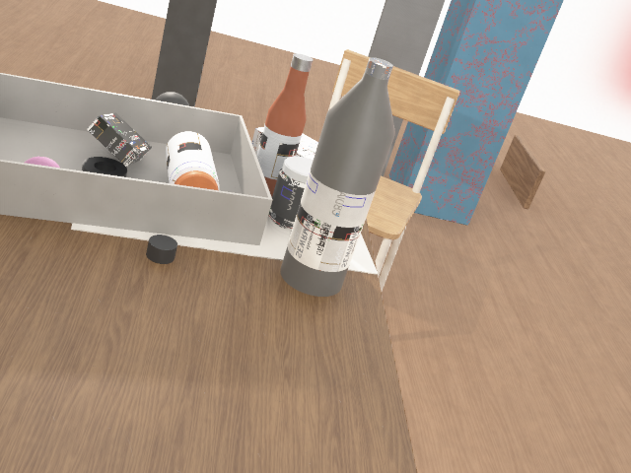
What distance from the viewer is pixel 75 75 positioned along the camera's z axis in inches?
158.90

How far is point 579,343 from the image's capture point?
3030 millimetres

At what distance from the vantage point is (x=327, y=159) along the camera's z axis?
3.017 feet

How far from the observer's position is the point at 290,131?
1148 millimetres

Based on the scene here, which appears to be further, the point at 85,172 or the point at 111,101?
the point at 111,101

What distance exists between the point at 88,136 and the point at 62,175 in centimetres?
28.5

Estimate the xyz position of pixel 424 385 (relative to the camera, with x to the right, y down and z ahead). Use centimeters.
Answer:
(36.1, 49.5, 250.3)

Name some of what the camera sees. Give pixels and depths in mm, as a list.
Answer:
- jar (190, 162): 1082 mm
- bottle (341, 185): 923 mm

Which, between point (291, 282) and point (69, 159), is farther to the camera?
point (69, 159)

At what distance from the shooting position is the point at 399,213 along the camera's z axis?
2507mm

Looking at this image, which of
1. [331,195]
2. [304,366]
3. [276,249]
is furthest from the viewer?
[276,249]

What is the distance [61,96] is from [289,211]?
41.6cm

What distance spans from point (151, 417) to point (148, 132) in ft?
2.114

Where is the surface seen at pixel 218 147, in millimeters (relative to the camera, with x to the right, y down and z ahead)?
(-168, -154, 1303)

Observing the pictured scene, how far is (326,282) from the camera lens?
0.992m

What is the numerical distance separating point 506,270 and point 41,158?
2732mm

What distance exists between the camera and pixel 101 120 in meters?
1.098

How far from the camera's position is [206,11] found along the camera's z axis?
3.369 metres
